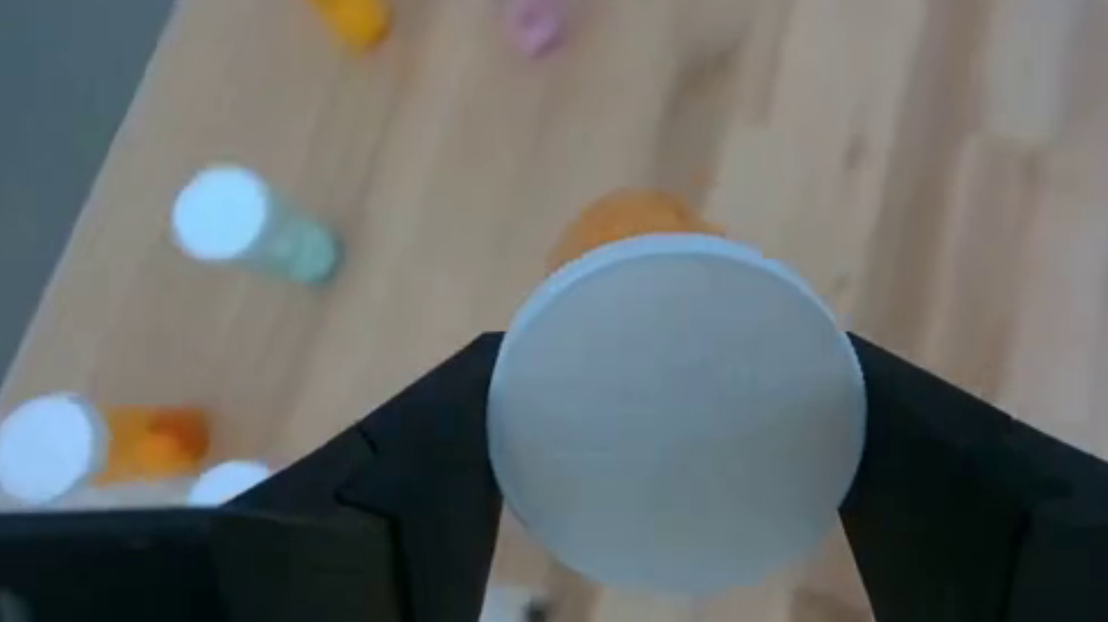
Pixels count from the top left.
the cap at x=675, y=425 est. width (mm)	44
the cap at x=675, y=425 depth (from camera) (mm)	85
